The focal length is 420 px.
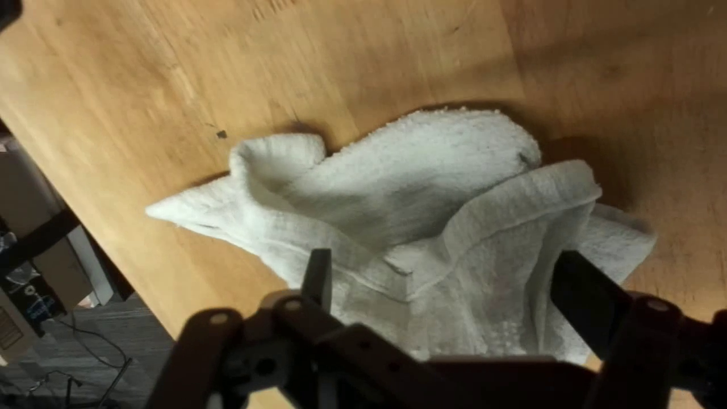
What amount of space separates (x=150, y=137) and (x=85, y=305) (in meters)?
0.956

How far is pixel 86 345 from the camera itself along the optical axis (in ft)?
7.421

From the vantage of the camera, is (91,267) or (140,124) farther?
(91,267)

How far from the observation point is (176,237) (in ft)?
0.922

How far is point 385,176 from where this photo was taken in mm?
197

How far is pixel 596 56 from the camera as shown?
16.2 cm

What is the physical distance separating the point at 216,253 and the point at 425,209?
0.153 m

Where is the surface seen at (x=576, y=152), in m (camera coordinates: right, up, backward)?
(0.092, 0.024, -0.181)

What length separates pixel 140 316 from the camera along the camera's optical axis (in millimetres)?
1978

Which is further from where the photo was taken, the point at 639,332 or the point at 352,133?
the point at 352,133

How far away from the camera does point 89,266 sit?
0.973m

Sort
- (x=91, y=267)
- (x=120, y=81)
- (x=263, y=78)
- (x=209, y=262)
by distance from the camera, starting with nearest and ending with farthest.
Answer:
(x=263, y=78)
(x=120, y=81)
(x=209, y=262)
(x=91, y=267)

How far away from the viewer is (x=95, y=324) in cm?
212.4

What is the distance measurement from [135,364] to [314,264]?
2.529 metres

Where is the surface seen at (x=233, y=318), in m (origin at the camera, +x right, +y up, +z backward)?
(-0.034, -0.029, -0.108)

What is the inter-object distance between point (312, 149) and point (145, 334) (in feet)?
7.262

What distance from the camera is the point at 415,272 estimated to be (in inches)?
7.83

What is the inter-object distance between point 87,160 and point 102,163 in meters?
0.013

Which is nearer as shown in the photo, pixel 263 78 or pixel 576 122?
pixel 576 122

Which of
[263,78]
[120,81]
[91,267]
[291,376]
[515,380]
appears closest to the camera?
[515,380]

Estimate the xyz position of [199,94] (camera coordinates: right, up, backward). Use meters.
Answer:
(-0.088, 0.060, -0.221)

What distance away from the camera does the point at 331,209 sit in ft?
0.688

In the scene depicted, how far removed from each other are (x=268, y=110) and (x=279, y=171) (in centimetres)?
3.2
